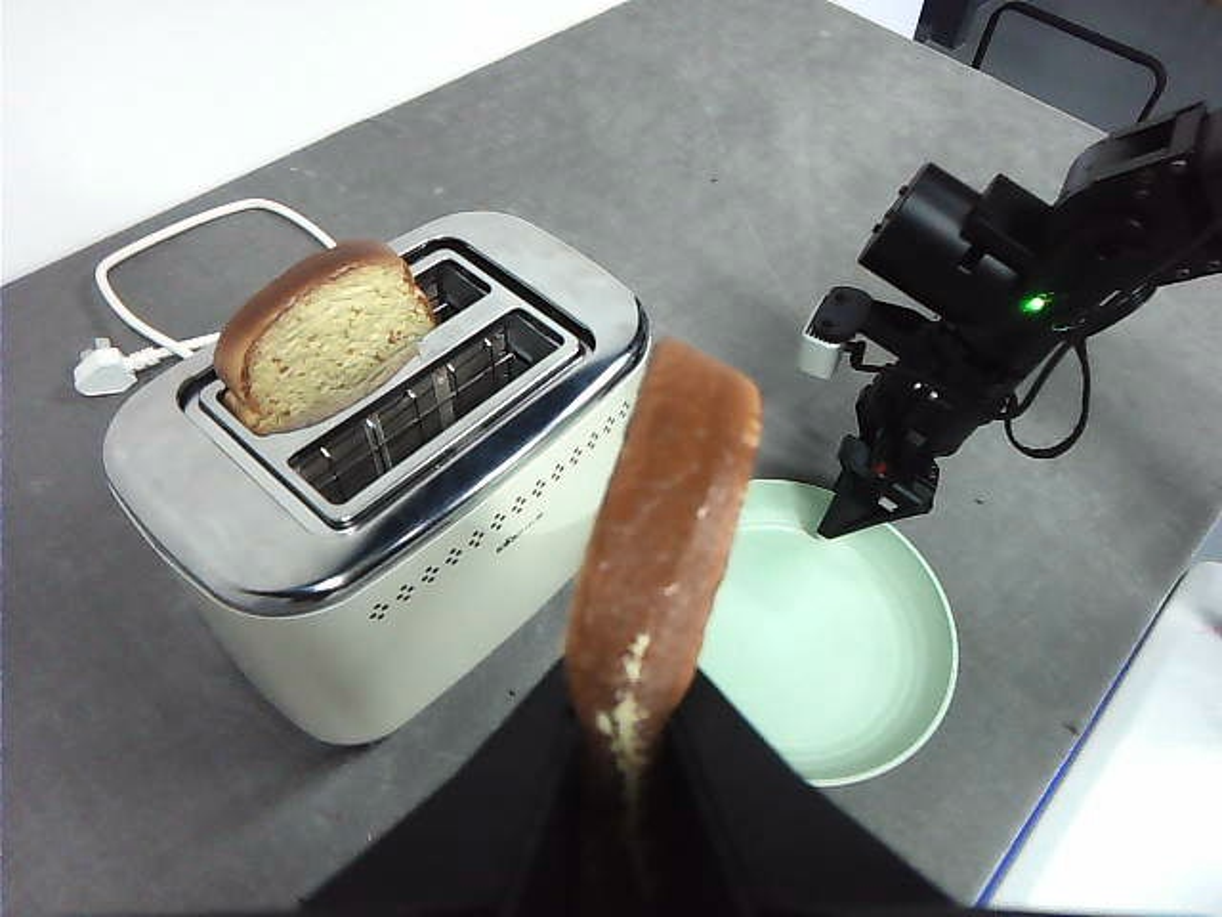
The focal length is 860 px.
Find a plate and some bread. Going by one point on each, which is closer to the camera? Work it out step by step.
Plate: pixel (829, 639), depth ~ 54.5 cm
Bread: pixel (337, 323), depth ~ 40.5 cm
Comparison: 40.5 < 54.5
Closer: bread
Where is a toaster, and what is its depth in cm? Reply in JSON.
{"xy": [363, 553], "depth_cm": 35.5}
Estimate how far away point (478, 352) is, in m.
0.448
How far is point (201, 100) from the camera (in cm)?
72.8
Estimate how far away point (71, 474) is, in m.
0.587
